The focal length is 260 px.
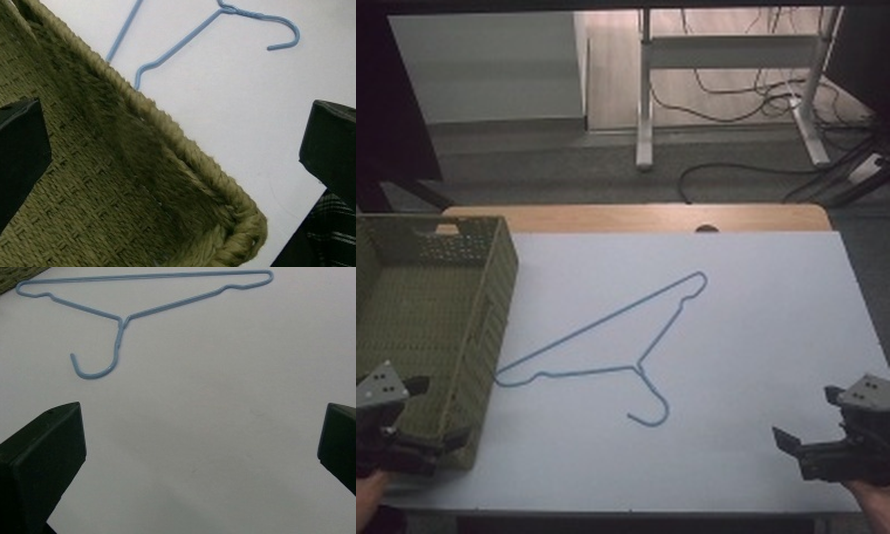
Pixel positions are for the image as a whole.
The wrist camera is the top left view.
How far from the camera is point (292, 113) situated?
258 millimetres

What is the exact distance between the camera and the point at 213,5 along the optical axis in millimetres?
325

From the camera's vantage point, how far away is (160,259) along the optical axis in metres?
0.17

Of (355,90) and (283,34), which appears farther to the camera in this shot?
(283,34)

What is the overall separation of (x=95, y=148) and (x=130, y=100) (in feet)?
0.42

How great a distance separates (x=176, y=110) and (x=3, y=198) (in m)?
0.18

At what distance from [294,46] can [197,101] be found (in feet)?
0.50

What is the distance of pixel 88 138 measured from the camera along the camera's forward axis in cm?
20.9

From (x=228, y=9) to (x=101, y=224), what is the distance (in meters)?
0.29

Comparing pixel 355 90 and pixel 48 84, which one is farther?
pixel 355 90

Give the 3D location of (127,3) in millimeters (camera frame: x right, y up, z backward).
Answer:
(-62, 159, -304)

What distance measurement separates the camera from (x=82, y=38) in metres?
0.27

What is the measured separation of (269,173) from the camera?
0.22 metres

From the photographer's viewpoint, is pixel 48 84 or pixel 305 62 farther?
pixel 305 62

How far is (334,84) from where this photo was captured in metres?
0.29

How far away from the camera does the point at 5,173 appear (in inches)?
2.52

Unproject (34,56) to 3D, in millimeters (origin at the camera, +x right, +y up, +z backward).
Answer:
(-141, 75, -238)
